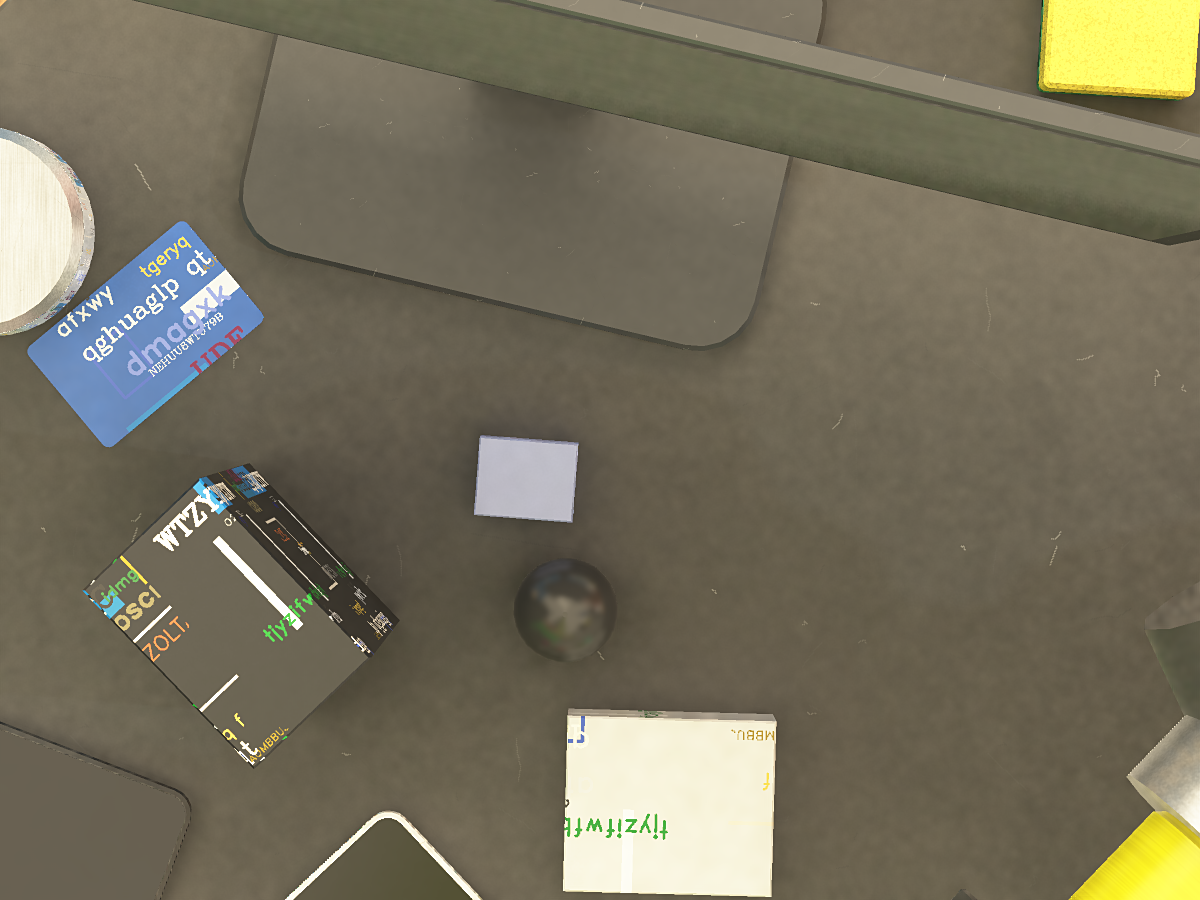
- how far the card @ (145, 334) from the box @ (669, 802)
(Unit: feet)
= 1.0
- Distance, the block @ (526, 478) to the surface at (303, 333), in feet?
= 0.4
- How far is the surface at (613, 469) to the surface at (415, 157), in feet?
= 0.5
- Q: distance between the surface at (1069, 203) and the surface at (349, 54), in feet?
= 1.1
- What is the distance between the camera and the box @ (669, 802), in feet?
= 4.1
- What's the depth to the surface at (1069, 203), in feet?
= 3.6
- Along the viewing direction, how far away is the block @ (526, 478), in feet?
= 4.1
